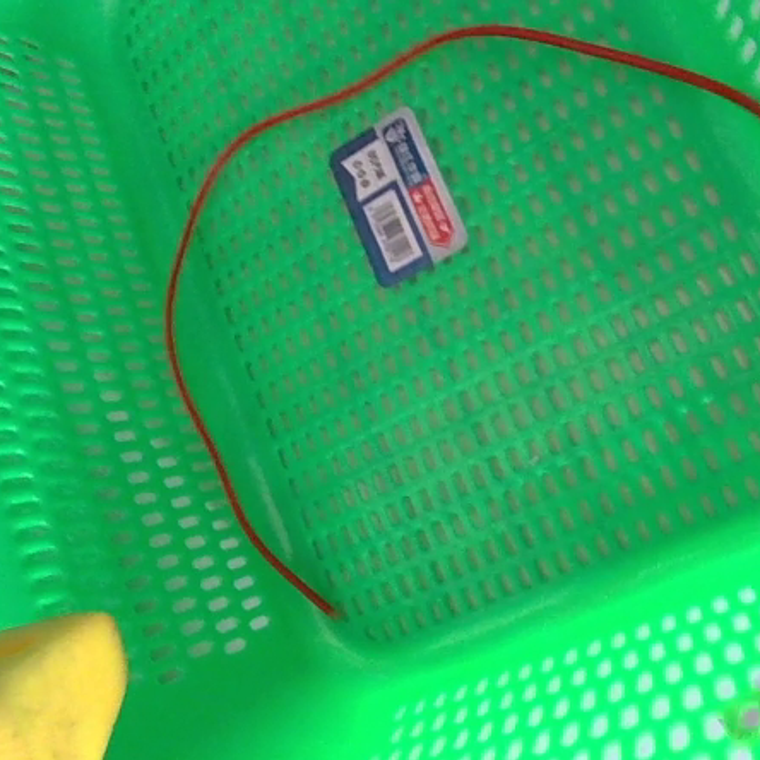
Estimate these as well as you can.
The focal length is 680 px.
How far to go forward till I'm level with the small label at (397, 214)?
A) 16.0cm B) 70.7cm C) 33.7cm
A)
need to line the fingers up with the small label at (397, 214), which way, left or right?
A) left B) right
A)
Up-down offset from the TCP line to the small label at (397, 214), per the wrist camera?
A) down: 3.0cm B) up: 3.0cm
B)
